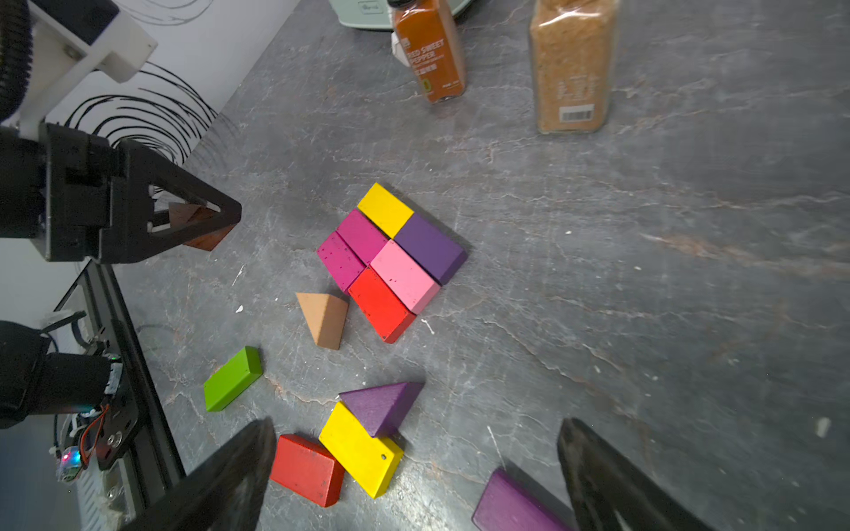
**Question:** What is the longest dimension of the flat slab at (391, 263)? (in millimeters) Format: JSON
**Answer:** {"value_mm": 62}

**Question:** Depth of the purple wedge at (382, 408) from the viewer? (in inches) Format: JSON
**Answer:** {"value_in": 8}

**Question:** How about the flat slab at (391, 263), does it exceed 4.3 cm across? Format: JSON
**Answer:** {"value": false}

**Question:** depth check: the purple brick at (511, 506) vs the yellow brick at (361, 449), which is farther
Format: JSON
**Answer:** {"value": "yellow brick"}

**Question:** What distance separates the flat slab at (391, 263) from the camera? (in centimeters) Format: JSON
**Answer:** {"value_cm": 25}

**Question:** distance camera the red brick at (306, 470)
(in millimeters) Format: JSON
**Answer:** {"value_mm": 223}

